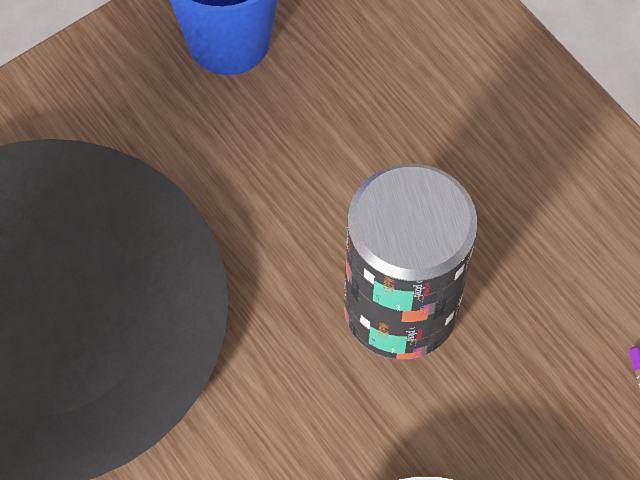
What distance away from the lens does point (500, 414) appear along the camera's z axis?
0.863m

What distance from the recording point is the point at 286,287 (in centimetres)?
89.6

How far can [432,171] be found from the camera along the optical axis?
79.0 cm

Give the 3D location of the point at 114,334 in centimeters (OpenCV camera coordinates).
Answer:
(-11.8, 5.4, 87.8)

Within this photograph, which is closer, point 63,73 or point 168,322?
point 168,322

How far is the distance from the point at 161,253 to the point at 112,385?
8.3cm

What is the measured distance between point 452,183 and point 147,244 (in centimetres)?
20.4

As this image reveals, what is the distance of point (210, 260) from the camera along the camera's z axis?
2.902 ft

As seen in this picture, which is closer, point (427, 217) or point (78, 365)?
point (427, 217)

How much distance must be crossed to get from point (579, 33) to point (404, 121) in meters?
0.935

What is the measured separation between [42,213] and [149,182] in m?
0.066

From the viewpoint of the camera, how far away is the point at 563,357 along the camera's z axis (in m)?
0.878

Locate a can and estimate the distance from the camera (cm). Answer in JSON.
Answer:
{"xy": [407, 259], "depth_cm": 77.0}

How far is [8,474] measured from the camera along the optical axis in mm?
832

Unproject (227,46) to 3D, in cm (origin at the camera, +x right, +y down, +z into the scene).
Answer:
(-5.5, -11.5, 91.6)

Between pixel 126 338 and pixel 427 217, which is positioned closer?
pixel 427 217

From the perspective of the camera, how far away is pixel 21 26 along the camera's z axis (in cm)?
182.6

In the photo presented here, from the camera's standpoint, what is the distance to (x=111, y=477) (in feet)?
2.780
